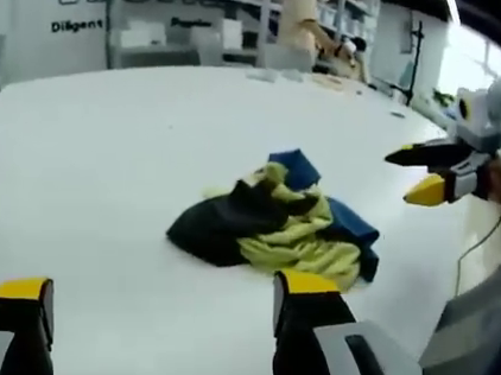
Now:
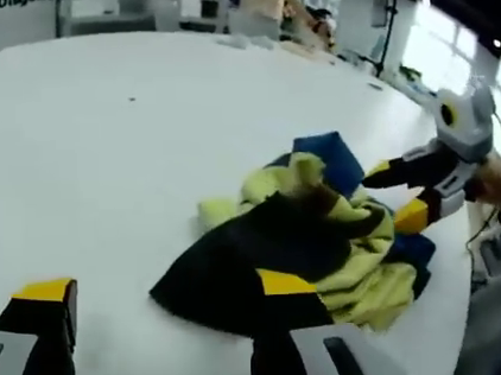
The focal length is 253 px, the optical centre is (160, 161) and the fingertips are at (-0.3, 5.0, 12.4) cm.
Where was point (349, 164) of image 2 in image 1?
[307, 170]
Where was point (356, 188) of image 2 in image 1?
[309, 186]
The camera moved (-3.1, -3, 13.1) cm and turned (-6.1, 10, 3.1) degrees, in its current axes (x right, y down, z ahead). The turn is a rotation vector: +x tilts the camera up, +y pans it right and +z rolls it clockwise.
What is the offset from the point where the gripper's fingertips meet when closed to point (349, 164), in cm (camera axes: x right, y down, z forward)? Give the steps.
Same point in image 1: (307, 170)
Lens distortion: too large to triangulate
Depth by eye ≈ 17.3 cm
Right of the camera ≈ 16.2 cm
Down from the camera ≈ 0.3 cm
Offset = (right, down, depth) - fingertips = (16.2, 0.3, 17.3) - (-0.3, 5.0, 12.4) = (16.5, -4.7, 4.9) cm
Between the fingers? no
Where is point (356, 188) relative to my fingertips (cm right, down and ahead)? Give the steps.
Same point in image 1: (309, 186)
Lens distortion: too large to triangulate
Depth by eye ≈ 16.3 cm
Right of the camera ≈ 16.3 cm
Down from the camera ≈ 2.2 cm
Offset = (right, down, depth) - fingertips = (16.3, 2.2, 16.3) - (-0.3, 5.0, 12.4) = (16.6, -2.8, 3.9) cm
Between the fingers? no
